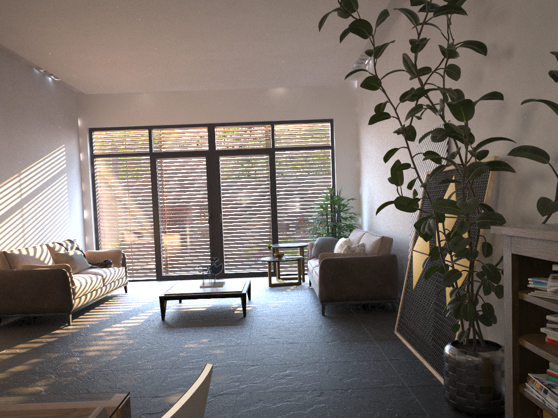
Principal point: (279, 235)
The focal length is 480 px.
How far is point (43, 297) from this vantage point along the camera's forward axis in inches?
222

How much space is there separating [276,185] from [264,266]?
157cm

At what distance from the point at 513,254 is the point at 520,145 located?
1.03 m

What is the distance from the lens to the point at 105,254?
7.64 meters

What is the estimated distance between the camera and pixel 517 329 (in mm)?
2398

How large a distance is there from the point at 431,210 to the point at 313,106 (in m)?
5.00

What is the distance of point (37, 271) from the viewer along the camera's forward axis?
5656 millimetres

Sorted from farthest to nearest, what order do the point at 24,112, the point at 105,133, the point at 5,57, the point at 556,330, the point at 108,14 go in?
the point at 105,133 > the point at 24,112 > the point at 5,57 > the point at 108,14 > the point at 556,330

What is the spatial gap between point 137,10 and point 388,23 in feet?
9.94

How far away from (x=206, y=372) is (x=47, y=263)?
236 inches

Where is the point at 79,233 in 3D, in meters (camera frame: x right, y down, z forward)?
(-3.61, -0.03, 8.71)

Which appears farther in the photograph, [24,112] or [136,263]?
[136,263]

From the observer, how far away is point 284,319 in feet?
18.4

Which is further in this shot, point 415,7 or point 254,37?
point 254,37

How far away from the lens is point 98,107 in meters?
8.85

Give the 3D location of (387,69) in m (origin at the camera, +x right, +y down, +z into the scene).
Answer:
(1.46, -2.23, 6.48)

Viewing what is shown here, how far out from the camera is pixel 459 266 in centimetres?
354

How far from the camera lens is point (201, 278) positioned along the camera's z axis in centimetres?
915

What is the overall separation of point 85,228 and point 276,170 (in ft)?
12.2

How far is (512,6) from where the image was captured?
3102mm

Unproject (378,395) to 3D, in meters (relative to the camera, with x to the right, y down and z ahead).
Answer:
(0.68, 1.09, 3.28)

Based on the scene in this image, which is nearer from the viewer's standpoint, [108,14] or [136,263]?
[108,14]

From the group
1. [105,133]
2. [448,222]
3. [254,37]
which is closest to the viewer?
[448,222]
